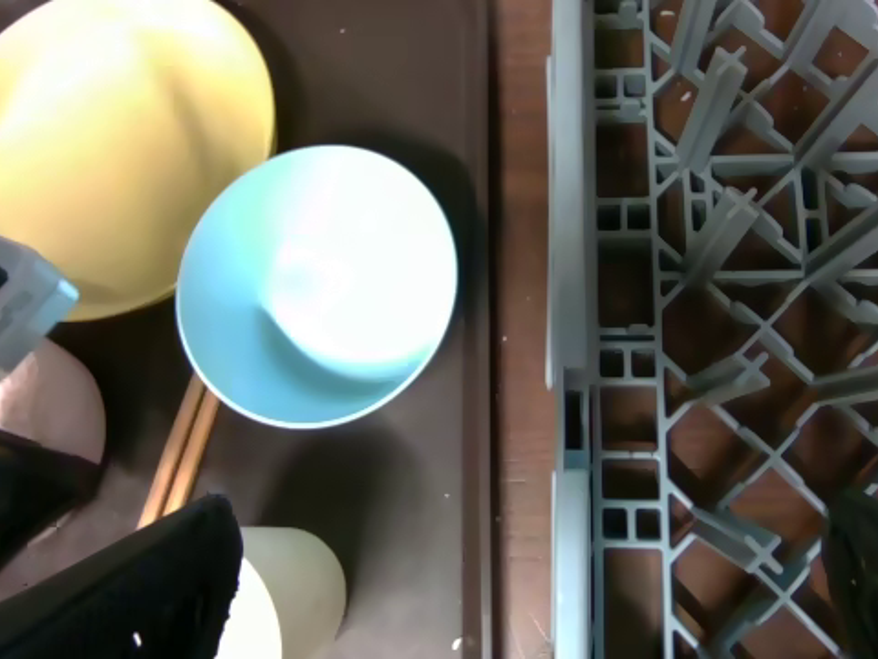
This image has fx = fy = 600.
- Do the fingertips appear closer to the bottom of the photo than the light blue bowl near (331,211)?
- yes
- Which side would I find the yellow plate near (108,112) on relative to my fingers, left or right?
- left
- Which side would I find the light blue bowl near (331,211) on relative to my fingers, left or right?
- left
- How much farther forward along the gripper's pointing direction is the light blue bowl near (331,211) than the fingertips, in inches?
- 8 in
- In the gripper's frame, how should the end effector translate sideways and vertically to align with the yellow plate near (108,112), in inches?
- 9 in left and 2 in up
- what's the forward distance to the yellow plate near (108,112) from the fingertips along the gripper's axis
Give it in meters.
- 0.26 m
